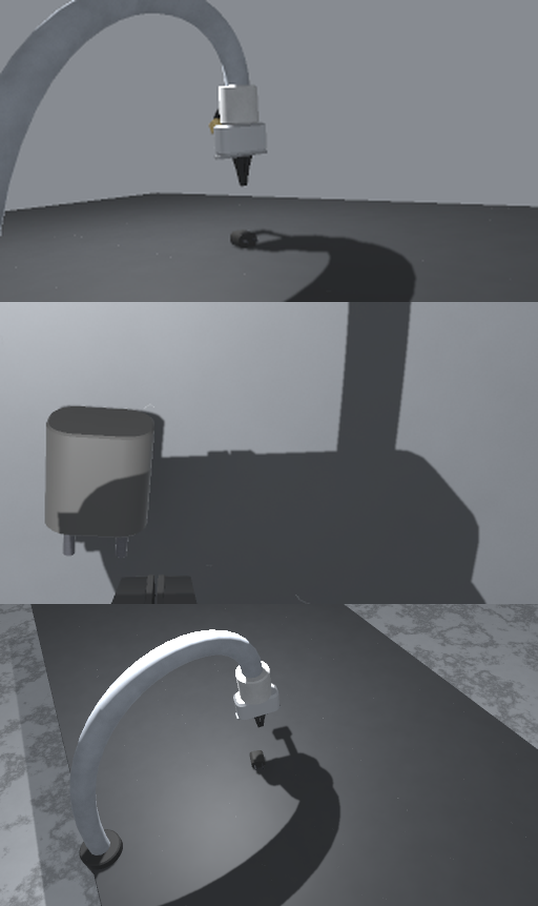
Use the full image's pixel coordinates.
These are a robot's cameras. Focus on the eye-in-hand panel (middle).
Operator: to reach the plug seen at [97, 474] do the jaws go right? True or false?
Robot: false
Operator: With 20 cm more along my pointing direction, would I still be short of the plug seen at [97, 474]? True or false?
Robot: false
